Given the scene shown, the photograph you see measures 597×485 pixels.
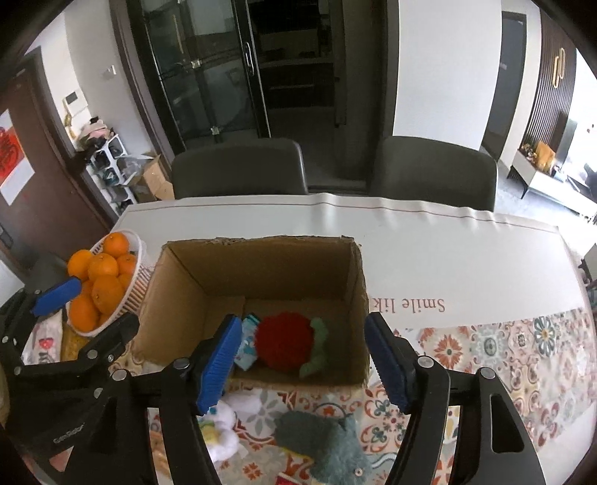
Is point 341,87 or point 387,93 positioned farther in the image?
point 341,87

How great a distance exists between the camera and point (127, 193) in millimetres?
1363

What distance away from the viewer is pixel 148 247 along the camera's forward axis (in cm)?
47.0

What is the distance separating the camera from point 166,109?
1.111 metres

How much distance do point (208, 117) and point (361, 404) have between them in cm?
160.7

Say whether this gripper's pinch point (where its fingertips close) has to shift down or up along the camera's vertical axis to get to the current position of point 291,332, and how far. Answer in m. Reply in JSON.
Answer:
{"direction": "down", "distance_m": 0.052}

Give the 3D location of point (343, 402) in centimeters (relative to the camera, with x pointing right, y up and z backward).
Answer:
(5.7, -19.7, -26.3)

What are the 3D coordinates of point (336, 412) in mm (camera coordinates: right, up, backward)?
(47, -210, -256)

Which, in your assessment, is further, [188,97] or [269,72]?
[269,72]

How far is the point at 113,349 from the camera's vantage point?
0.090m

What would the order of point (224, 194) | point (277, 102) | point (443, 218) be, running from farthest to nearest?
point (277, 102) > point (224, 194) > point (443, 218)

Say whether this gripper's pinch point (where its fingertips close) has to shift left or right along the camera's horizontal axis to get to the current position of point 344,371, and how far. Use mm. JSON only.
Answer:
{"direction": "right", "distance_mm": 57}

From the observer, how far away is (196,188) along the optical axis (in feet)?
1.789

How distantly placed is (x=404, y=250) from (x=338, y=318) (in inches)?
7.27

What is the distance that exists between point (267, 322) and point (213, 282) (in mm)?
112

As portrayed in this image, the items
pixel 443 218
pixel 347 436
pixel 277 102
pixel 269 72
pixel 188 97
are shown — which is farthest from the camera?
pixel 277 102

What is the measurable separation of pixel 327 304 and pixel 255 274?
0.121 metres

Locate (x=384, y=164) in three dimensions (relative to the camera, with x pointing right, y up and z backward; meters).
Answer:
(0.190, 0.214, -0.480)

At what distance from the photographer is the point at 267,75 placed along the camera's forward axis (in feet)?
7.380

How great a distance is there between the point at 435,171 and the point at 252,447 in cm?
65.7

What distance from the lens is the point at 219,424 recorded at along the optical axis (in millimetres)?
212

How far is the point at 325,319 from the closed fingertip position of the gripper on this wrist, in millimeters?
210

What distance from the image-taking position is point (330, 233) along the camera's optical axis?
438mm

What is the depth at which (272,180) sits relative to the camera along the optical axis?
50.7 cm

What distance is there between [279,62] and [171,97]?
1813 mm

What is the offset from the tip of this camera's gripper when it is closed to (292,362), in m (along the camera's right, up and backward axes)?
(-0.013, -0.089, -0.123)

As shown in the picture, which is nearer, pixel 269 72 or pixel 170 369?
pixel 170 369
